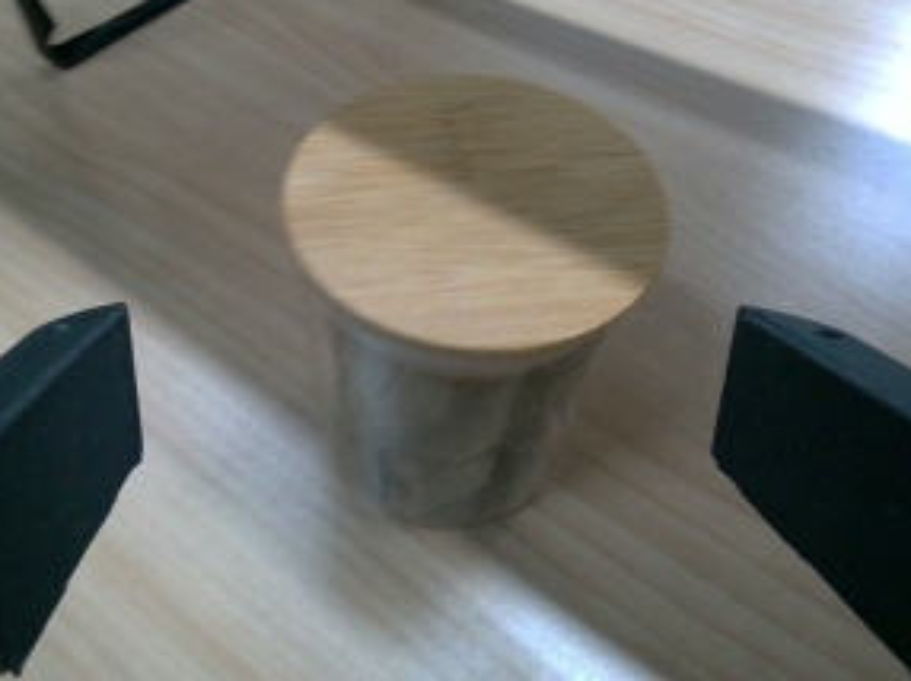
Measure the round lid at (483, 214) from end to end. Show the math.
Real span ≈ 6.6 cm
Edges: (285, 214), (667, 214)
Span in the image = 667 - 285 = 382 px
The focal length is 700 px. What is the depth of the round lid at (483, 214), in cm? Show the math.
Distance from the camera = focal length * real span / span in the image = 700 * 6.6 / 382 = 12.1 cm
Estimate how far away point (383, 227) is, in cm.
11.8
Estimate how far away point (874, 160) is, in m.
0.248
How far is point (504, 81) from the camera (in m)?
0.141
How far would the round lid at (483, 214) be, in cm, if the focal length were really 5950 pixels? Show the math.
Distance from the camera = focal length * real span / span in the image = 5950 * 6.6 / 382 = 102.8 cm
